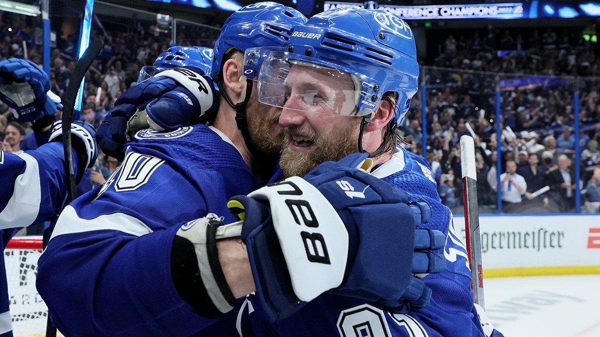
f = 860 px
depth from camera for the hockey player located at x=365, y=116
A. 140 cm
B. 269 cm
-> A
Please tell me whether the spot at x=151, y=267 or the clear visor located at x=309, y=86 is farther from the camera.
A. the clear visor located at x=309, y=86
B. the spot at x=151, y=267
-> A
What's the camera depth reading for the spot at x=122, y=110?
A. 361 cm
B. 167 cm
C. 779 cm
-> B
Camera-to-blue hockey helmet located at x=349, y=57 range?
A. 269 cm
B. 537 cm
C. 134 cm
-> C
